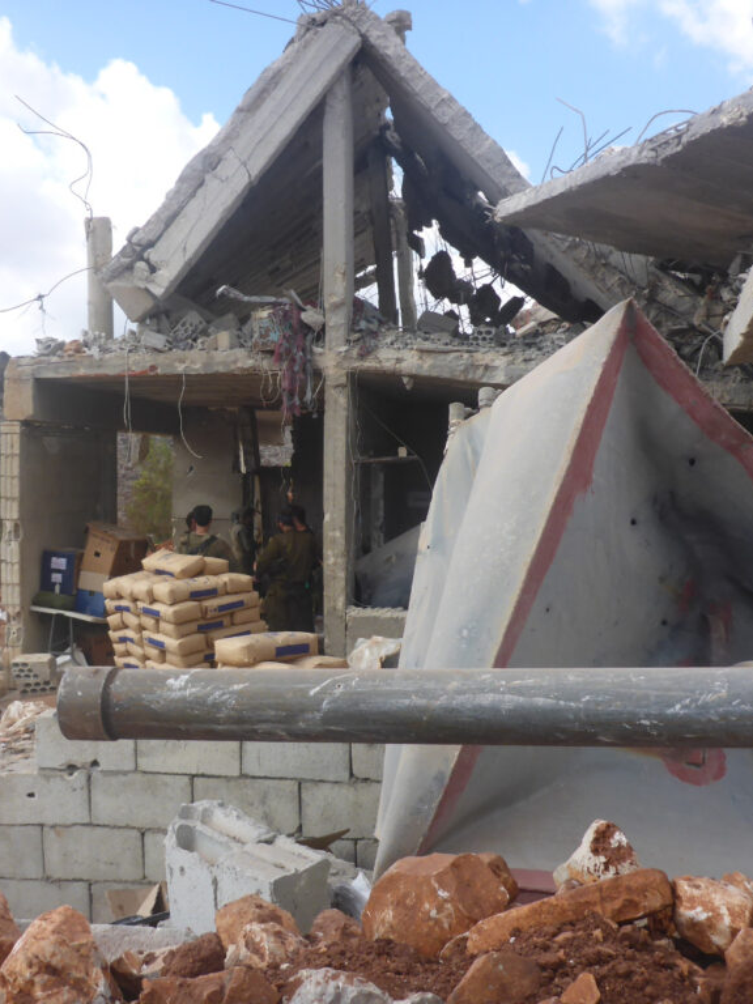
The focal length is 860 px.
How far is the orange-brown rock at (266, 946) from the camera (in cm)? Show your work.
Endpoints: (229, 947), (304, 953)
Physical span ≈ 15.0 cm
Apparent span = √((304 - 229)² + (953 - 947)²) = 75 px
Distance from the camera = focal length · physical span / apparent span = 860 · 15.0 / 75 = 172.0 cm
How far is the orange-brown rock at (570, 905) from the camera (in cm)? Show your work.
Endpoints: (465, 935), (672, 890)
Physical span ≈ 38.3 cm
Apparent span = √((672 - 465)² + (935 - 890)²) = 212 px
Distance from the camera = focal length · physical span / apparent span = 860 · 38.3 / 212 = 155.4 cm
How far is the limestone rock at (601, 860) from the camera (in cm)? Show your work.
Endpoints: (553, 876), (635, 851)
Physical span ≈ 17.4 cm
Apparent span = √((635 - 553)² + (876 - 851)²) = 86 px
Distance from the camera = focal length · physical span / apparent span = 860 · 17.4 / 86 = 174.0 cm
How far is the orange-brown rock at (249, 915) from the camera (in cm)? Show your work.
Endpoints: (215, 931), (294, 919)
Physical span ≈ 17.2 cm
Apparent span = √((294 - 215)² + (931 - 919)²) = 80 px
Distance from the camera = focal length · physical span / apparent span = 860 · 17.2 / 80 = 184.9 cm
